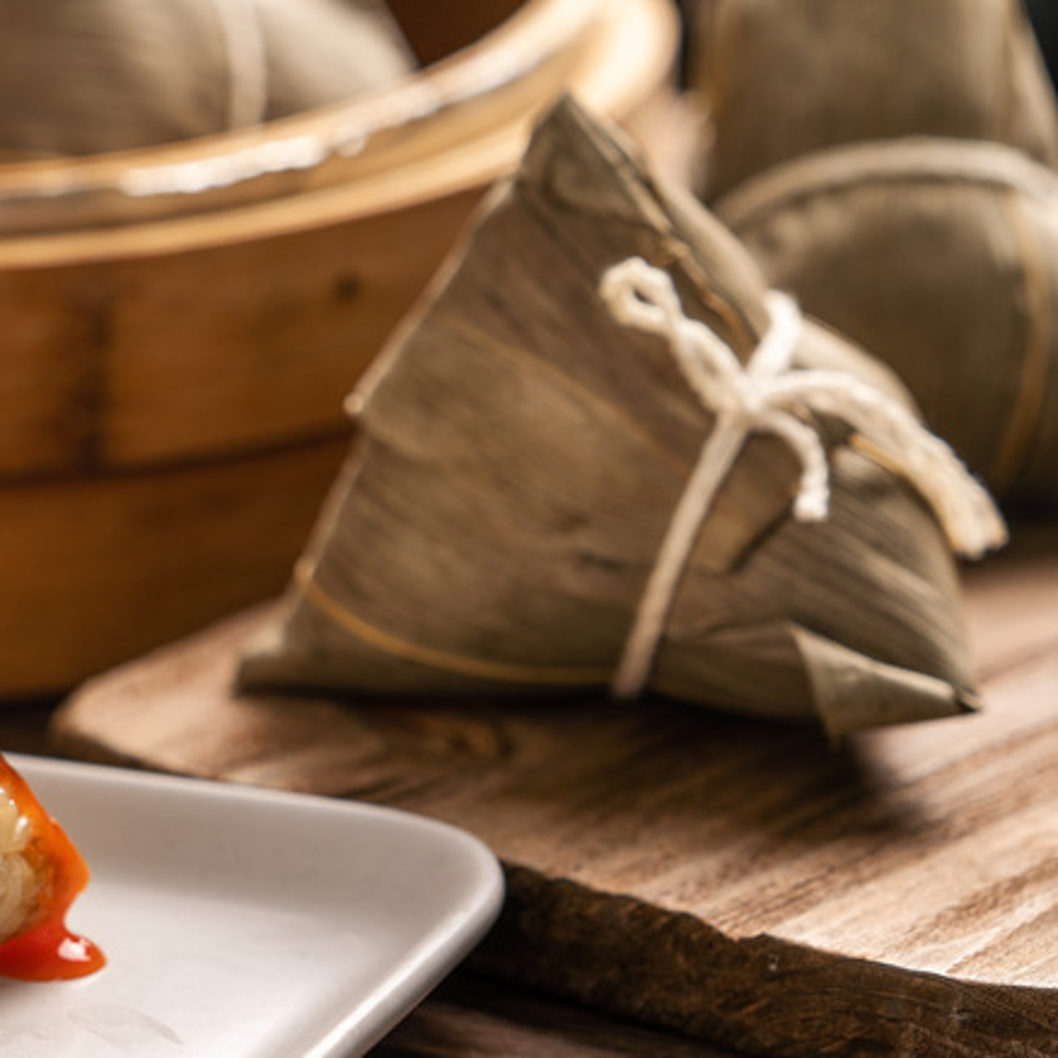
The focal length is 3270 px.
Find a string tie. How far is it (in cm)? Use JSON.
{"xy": [779, 419], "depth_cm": 41.1}
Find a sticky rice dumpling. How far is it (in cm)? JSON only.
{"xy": [609, 472], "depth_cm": 41.6}
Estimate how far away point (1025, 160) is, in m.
0.493
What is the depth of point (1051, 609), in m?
0.458
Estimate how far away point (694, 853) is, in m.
0.391
